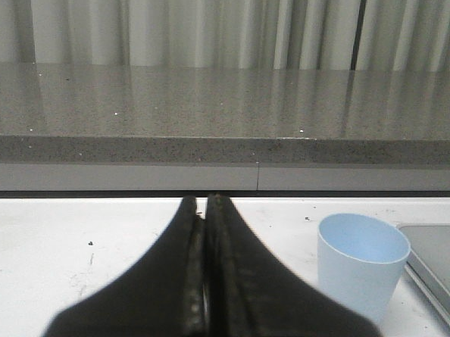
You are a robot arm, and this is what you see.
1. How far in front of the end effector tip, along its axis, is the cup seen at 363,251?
That'd be 203 millimeters.
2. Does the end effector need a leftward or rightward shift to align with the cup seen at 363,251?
Pretty sure it's right.
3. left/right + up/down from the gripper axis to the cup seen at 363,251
The gripper should go 153 millimeters to the right and 157 millimeters down.
